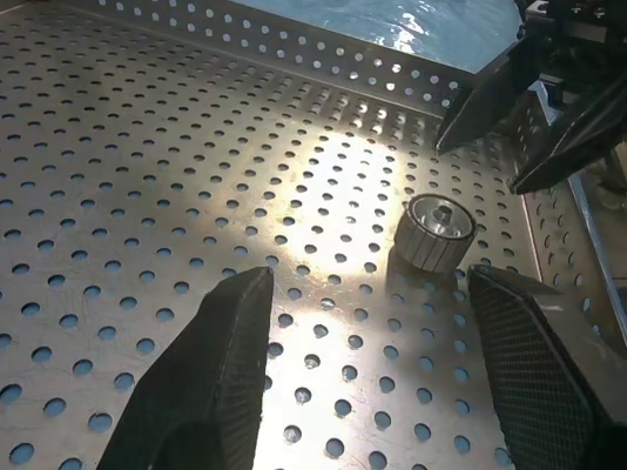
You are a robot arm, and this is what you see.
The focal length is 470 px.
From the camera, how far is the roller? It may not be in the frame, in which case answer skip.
8.5 inches
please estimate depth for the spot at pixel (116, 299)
7.1 inches
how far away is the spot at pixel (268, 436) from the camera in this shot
6.0 inches
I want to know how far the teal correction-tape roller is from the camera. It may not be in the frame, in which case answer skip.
skip
